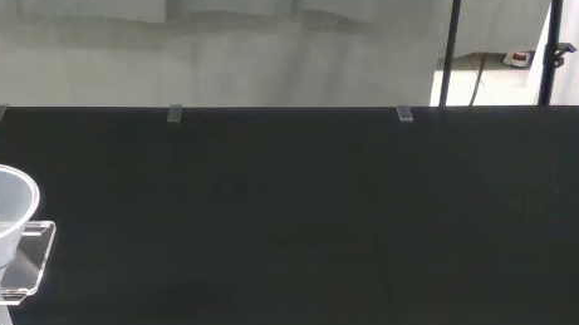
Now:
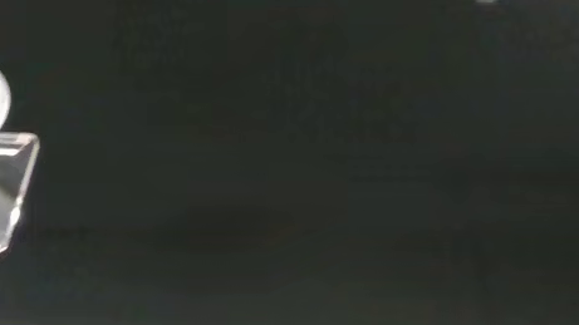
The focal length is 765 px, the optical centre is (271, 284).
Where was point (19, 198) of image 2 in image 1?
[43, 264]
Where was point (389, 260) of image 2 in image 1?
[324, 317]
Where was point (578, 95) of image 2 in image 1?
[475, 190]
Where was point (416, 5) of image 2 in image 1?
[347, 127]
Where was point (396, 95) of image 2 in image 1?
[330, 196]
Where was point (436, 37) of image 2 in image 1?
[363, 150]
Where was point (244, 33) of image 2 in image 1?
[209, 154]
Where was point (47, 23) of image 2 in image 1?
[50, 153]
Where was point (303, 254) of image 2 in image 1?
[256, 316]
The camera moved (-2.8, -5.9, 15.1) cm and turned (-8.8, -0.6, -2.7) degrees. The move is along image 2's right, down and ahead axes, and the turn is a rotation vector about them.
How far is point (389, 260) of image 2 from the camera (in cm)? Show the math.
Same point in image 1: (324, 317)
Lens distortion: small
Corrected for the turn = (324, 317) rotated by (8.8, 0.6, 2.7) degrees = (334, 202)
Shift in y = 202 − 260 = -58 px
Pixels from centre = 202 − 284 = -82 px
Depth = (focal length × move down − pixels from centre × move ahead) ÷ shift = (765 × (-5.9) − (-82) × 15.1) ÷ (-58) = (-4513.5 − (-1238.2)) ÷ (-58) = -3275.3 ÷ (-58) = 56.5 cm
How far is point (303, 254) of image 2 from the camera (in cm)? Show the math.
Same point in image 1: (256, 316)
Lens distortion: small
Corrected for the turn = (256, 316) rotated by (8.8, 0.6, 2.7) degrees = (265, 198)
Shift in y = 198 − 254 = -56 px
Pixels from centre = 198 − 284 = -86 px
Depth = (focal length × move down − pixels from centre × move ahead) ÷ shift = (765 × (-5.9) − (-86) × 15.1) ÷ (-56) = (-4513.5 − (-1298.6)) ÷ (-56) = -3214.9 ÷ (-56) = 57.4 cm
